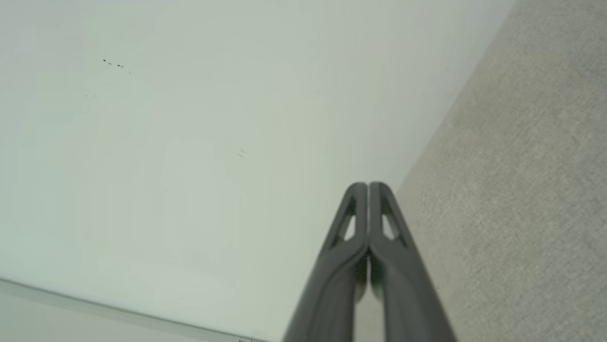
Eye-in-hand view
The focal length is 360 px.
The z-distance from the camera to point (436, 97) is 61.9 centimetres.
The camera is separated from point (570, 306) by 15.9 centimetres.
From the camera's viewpoint, the farther of point (597, 52) and point (279, 92) is point (279, 92).
In camera coordinates, point (120, 227) has a depth of 91.1 centimetres.
The depth at point (288, 202) is 80.4 centimetres.
The photo places point (372, 22) at a depth of 57.0 centimetres.
Going straight from point (372, 22) to point (570, 306) covers 51.3 centimetres.
